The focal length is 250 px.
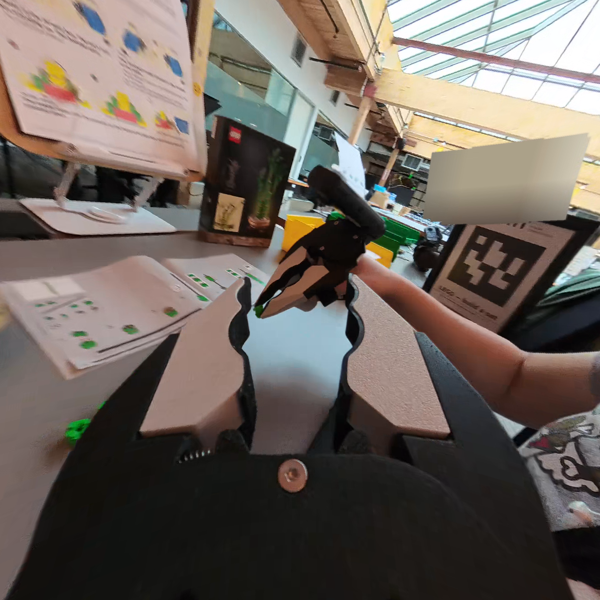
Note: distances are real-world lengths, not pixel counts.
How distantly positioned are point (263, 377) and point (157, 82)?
1.842 ft

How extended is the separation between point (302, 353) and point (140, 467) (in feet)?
1.065

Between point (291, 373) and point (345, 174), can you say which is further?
point (345, 174)

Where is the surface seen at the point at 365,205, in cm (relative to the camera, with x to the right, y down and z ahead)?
(7.3, -10.5, 27.8)

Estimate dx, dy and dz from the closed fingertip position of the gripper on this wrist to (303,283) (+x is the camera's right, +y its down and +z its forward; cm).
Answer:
(0.5, -0.5, 15.1)

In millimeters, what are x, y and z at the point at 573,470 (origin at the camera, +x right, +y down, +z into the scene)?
(214, 133, 197)

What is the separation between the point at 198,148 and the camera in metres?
0.558

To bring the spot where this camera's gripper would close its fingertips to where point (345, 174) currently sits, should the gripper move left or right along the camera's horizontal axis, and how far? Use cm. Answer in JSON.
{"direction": "right", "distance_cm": 27.1}

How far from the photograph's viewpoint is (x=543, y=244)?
535 mm

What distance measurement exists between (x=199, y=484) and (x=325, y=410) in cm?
27.0

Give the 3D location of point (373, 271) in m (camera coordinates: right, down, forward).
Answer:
(0.098, -0.038, 0.337)

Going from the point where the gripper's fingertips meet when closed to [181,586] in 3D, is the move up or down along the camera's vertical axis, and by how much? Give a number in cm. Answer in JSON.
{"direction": "down", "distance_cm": 5.8}

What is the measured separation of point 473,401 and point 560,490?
23.2 cm

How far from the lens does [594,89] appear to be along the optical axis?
442.9 cm

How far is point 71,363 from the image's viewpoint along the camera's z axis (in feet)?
0.786

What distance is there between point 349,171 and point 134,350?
1.606 meters

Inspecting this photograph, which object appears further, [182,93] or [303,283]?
[182,93]

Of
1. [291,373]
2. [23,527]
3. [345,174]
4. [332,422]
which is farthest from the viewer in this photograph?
[345,174]

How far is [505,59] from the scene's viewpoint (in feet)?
14.808

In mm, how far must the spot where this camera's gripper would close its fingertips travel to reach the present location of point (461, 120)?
6700

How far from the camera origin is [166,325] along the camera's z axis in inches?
12.66

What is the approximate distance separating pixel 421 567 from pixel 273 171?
0.687 metres

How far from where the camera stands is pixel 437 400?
0.224ft

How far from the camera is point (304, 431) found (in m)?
0.264

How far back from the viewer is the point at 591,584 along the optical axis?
0.503 ft

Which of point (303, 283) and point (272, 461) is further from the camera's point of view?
point (303, 283)

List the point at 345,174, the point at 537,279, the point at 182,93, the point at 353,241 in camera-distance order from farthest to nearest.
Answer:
1. the point at 345,174
2. the point at 537,279
3. the point at 182,93
4. the point at 353,241
